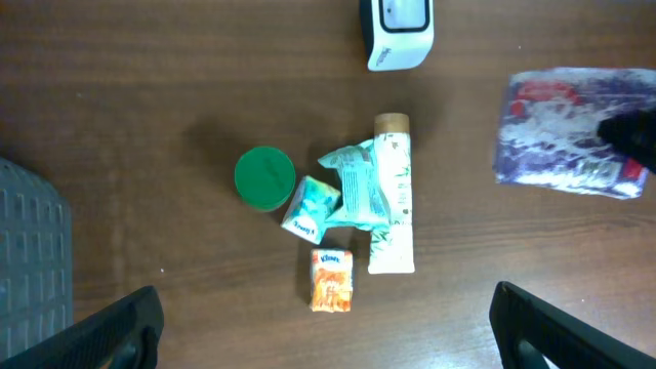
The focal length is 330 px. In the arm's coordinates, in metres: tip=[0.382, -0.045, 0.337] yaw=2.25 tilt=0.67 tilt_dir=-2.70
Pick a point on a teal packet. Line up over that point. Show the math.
Teal packet: pixel (315, 199)
Spot straight below the gripper: (277, 261)
Offset right in the picture ≈ 0.042 m
Offset up in the picture ≈ 0.077 m
Picture right, in the arm's axes = (cos(yaw), sin(yaw)) = (cos(2.25), sin(2.25)) = (-0.628, 0.778)
Picture up, in the arm's axes = (-sin(yaw), cos(yaw)) = (-0.778, -0.628)
Move = offset right · picture right + offset up · picture up = 0.042 · (-0.628, 0.778) + 0.077 · (-0.778, -0.628) = (-0.086, -0.016) m
New position = tip + move = (0.382, -0.045) + (-0.086, -0.016) = (0.296, -0.061) m
Length of the move = √((-0.086)² + (-0.016)²) = 0.087 m
Lined up before the move (within 0.02 m)? 0.087 ≥ 0.02, so no
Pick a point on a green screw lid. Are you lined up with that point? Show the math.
Green screw lid: pixel (264, 173)
Spot straight below the gripper: (277, 261)
Offset right in the picture ≈ -0.022 m
Offset up in the picture ≈ 0.096 m
Picture right, in the arm's axes = (cos(yaw), sin(yaw)) = (cos(2.25), sin(2.25)) = (-0.628, 0.778)
Picture up, in the arm's axes = (-sin(yaw), cos(yaw)) = (-0.778, -0.628)
Move = offset right · picture right + offset up · picture up = -0.022 · (-0.628, 0.778) + 0.096 · (-0.778, -0.628) = (-0.061, -0.077) m
New position = tip + move = (0.382, -0.045) + (-0.061, -0.077) = (0.321, -0.122) m
Length of the move = √((-0.061)² + (-0.077)²) = 0.098 m
Lined up (within 0.02 m)? 0.098 ≥ 0.02, so no
